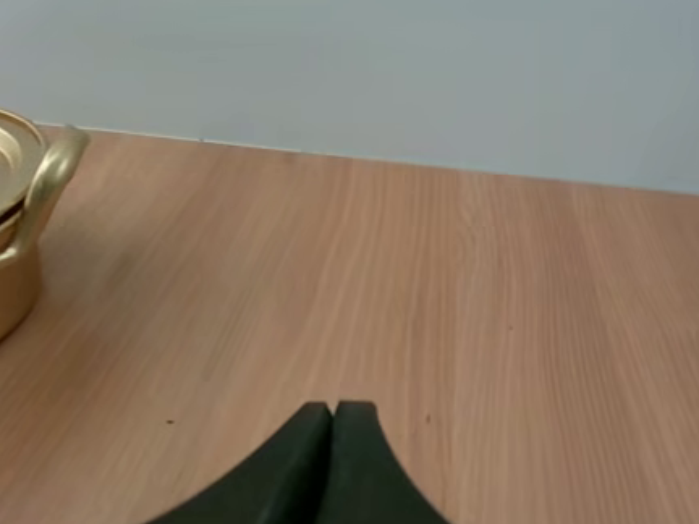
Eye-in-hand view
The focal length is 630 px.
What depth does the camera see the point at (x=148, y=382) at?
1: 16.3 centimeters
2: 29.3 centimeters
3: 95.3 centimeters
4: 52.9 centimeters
2
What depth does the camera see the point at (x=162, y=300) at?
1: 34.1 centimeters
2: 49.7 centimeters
1
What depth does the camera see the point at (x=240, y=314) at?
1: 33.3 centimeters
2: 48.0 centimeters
1
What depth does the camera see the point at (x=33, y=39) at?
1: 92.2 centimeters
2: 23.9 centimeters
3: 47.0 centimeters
3
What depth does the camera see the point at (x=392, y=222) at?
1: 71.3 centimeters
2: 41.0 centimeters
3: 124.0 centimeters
2
